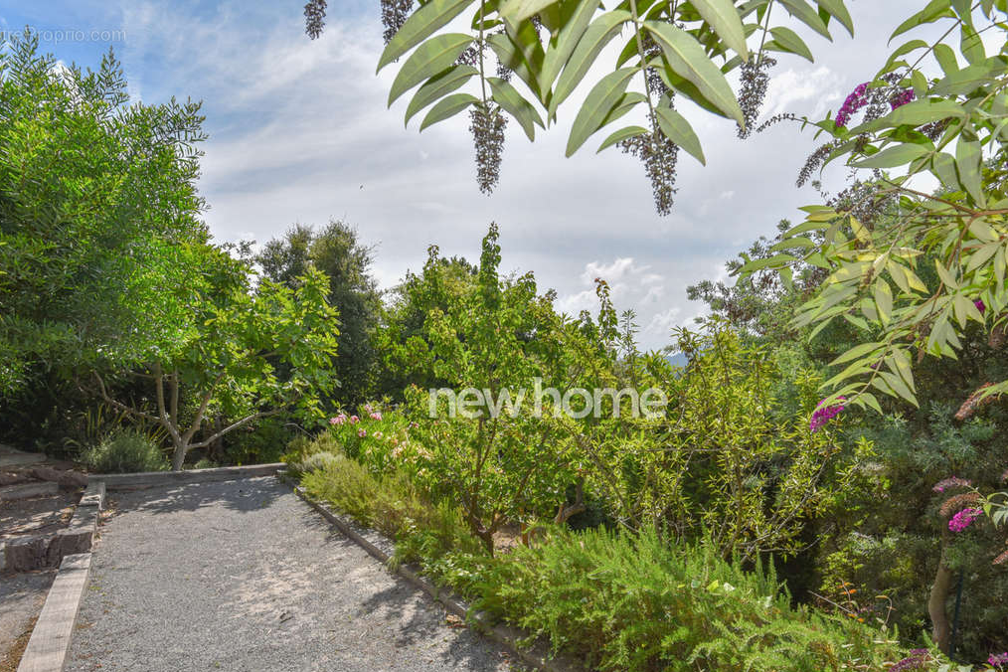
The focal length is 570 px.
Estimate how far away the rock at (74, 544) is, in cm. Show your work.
Edge pixels: (58, 544), (94, 538)
Physical size ≈ 32.3 cm
Size in the image = sqrt((94 - 58)^2 + (544 - 538)^2) = 36 px
Depth = focal length * physical size / size in the image = 570 * 32.3 / 36 = 511.4 cm
